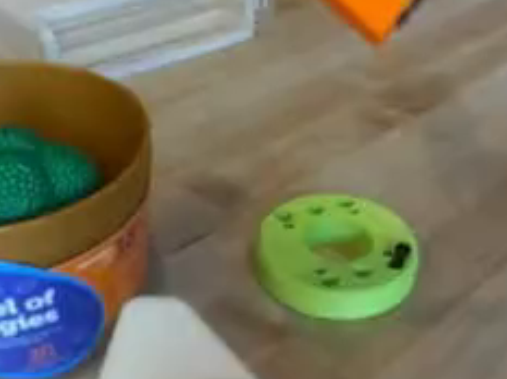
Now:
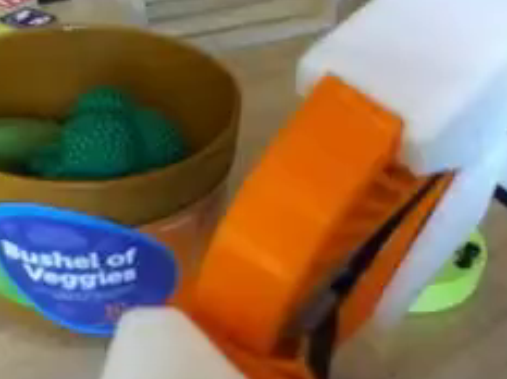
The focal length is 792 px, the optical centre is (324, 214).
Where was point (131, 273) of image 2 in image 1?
[53, 314]
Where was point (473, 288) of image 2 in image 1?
[408, 287]
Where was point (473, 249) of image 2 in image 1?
[404, 248]
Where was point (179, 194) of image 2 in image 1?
[93, 229]
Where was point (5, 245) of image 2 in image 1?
out of view
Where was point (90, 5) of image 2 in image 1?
out of view
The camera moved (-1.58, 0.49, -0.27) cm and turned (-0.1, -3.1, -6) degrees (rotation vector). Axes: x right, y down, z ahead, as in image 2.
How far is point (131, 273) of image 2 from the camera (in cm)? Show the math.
In image 1: (53, 314)
Lens distortion: small
With the camera's turn undone = (53, 314) rotated by (0.1, 3.1, 6) degrees = (91, 285)
Shift in x = 91 - 131 = -40 px
Pixels from centre = 91 - 324 = -233 px
Depth = (focal length · move right - pixels from centre · move ahead) / shift = (792 · (-1.58) - (-233) · (-0.27)) / (-40) = (-1251.36 - 62.91) / (-40) = -1314.27 / (-40) = 32.9 cm
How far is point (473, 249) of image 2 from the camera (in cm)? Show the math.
In image 1: (404, 248)
Lens distortion: small
With the camera's turn undone = (404, 248) rotated by (0.1, 3.1, 6) degrees = (444, 257)
Shift in x = 444 - 473 = -29 px
Pixels from centre = 444 - 324 = 120 px
Depth = (focal length · move right - pixels from centre · move ahead) / shift = (792 · (-1.58) - 120 · (-0.27)) / (-29) = (-1251.36 - (-32.4)) / (-29) = -1218.96 / (-29) = 42.0 cm
